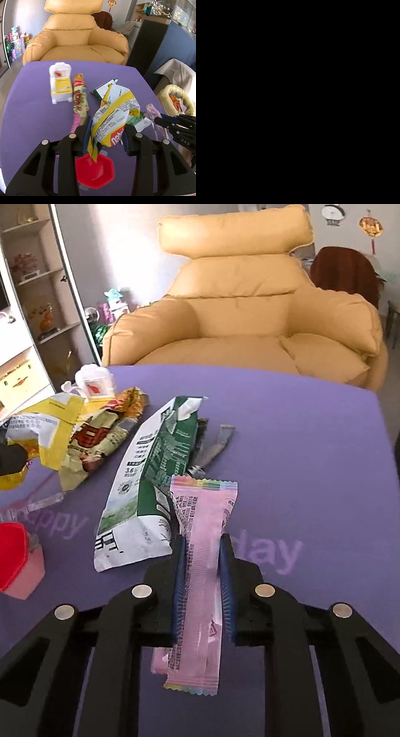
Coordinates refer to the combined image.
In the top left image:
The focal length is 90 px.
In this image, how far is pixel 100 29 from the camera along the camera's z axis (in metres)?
0.681

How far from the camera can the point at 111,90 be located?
134mm

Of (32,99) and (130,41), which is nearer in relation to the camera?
(32,99)

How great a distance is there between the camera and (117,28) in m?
2.449

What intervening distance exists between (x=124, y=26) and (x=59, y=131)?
134.02 inches

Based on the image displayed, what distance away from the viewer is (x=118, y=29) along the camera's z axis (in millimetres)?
2392

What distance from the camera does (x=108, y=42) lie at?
0.618 metres

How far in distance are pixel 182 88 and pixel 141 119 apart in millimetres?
525

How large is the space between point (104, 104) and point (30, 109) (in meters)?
0.195

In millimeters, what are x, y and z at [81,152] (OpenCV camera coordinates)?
(-14, 43, 64)

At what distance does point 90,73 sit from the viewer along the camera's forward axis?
13.01 inches

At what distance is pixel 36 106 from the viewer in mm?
200

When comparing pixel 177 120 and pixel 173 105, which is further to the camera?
pixel 173 105

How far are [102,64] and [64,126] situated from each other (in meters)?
0.310

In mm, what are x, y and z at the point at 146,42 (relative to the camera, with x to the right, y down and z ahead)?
(422, -501, 637)

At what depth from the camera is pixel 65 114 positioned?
20.8 cm

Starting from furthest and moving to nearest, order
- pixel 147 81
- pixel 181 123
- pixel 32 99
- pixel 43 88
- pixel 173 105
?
1. pixel 147 81
2. pixel 173 105
3. pixel 43 88
4. pixel 32 99
5. pixel 181 123
